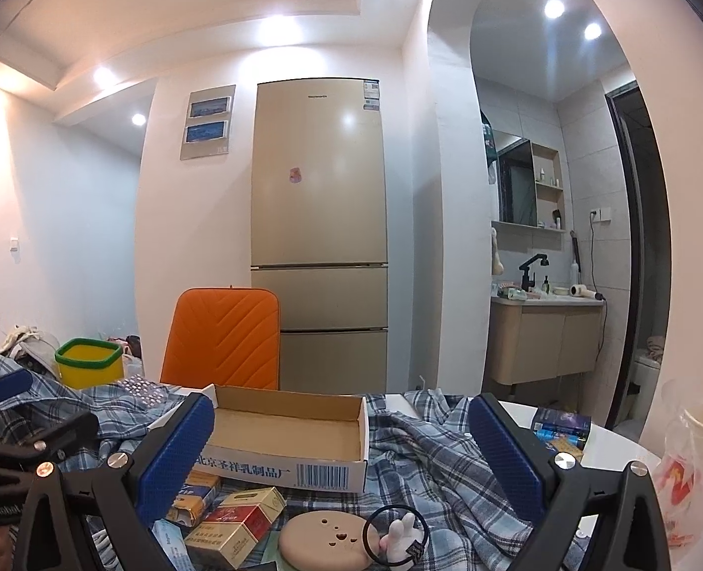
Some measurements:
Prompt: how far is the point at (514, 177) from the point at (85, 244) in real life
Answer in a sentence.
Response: That's roughly 12.2ft.

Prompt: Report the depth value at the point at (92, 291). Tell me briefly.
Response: Roughly 7.6ft from the viewpoint.

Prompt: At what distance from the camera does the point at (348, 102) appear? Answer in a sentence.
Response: Its depth is about 3.6ft.

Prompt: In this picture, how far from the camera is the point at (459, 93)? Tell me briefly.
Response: Somewhere near 3.9ft.

